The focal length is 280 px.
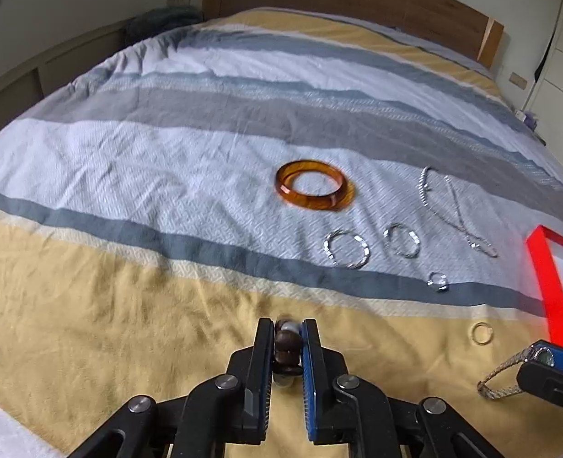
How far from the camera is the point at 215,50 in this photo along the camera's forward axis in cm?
74.1

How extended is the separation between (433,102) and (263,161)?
58.1cm

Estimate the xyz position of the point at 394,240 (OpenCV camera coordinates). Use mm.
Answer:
(107, 10, 253)

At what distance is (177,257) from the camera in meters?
0.21

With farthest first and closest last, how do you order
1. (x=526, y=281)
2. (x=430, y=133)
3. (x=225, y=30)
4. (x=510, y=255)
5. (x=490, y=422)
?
(x=225, y=30) > (x=430, y=133) > (x=510, y=255) > (x=526, y=281) > (x=490, y=422)

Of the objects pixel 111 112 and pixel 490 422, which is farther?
pixel 111 112

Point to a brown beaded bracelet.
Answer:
[285, 350]

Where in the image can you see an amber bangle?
[313,183]

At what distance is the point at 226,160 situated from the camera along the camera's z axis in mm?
309

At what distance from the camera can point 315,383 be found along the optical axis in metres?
0.07

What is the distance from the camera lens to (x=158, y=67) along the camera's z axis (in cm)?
57.0

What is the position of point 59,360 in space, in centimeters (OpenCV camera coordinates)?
(-16.2, 8.9, 13.9)

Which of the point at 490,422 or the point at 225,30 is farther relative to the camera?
the point at 225,30

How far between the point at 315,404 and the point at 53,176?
36.0 centimetres

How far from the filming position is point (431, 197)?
30.9 centimetres

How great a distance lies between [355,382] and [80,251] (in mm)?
232

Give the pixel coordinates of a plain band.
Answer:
[482, 333]

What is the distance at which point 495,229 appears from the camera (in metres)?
0.29

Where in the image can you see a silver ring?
(438,282)

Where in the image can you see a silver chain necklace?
(460,226)

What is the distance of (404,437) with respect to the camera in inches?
2.26

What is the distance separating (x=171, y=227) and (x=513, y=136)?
3.215 feet
